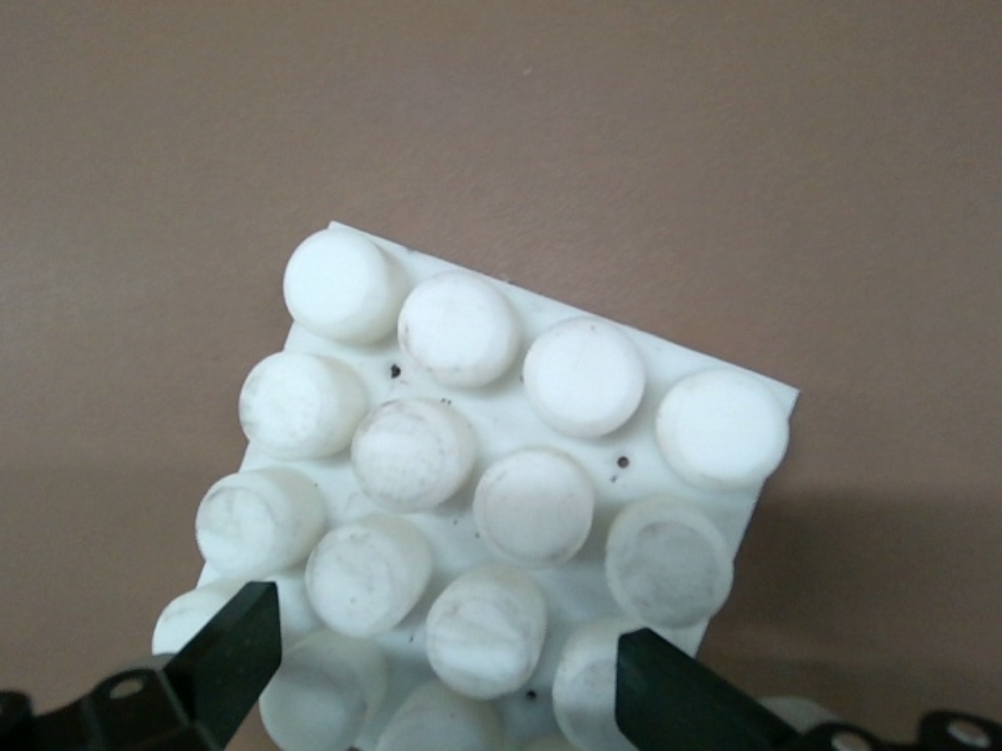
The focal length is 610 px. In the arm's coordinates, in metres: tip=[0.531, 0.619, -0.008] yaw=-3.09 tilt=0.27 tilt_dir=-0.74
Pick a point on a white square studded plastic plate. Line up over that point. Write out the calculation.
White square studded plastic plate: at (492, 481)
Spot straight below the gripper: (465, 598)
Offset right in the picture ≈ 0.013 m
Offset up in the picture ≈ 0.033 m
Picture right, in the arm's axes = (cos(yaw), sin(yaw)) = (cos(-3.09), sin(-3.09)) = (-0.999, -0.052)
Picture up, in the arm's axes = (-sin(yaw), cos(yaw)) = (0.052, -0.999)
Move = offset right * picture right + offset up * picture up = 0.013 * (-0.999, -0.052) + 0.033 * (0.052, -0.999) = (-0.011, -0.034) m
Goal = tip + move = (0.531, 0.619) + (-0.011, -0.034) = (0.520, 0.585) m
Distance to move = sqrt((-0.011)^2 + (-0.034)^2) = 0.036 m
Lined up to begin with (within 0.02 m)? 0.036 >= 0.02, so no
